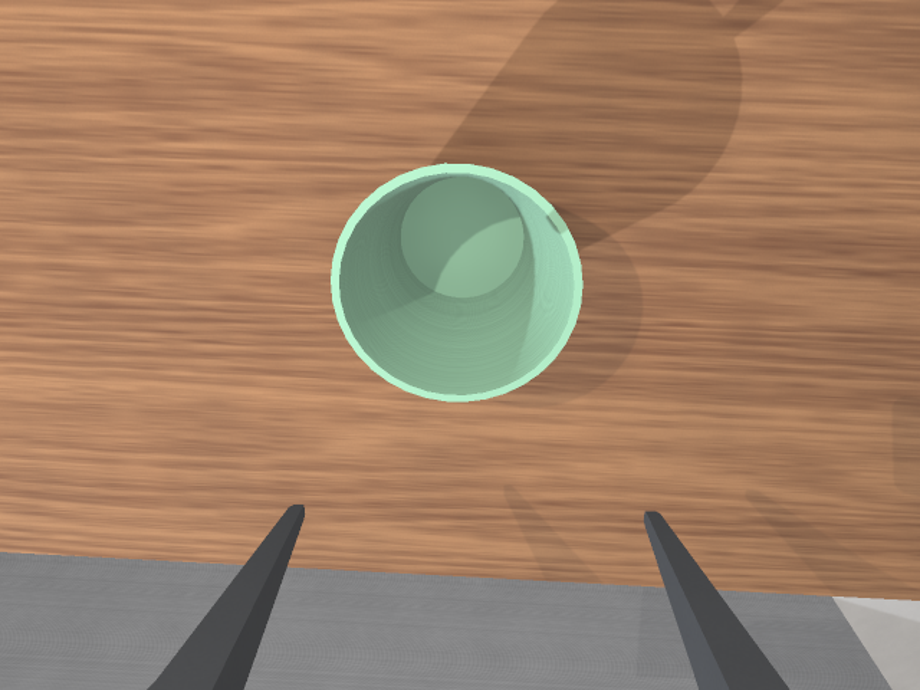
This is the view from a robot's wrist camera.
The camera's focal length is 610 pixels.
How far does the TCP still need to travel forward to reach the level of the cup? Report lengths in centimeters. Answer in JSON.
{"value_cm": 14.2}
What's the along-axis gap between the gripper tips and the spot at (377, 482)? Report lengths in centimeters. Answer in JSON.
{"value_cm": 15.1}
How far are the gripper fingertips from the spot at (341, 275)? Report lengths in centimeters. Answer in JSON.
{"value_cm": 9.9}
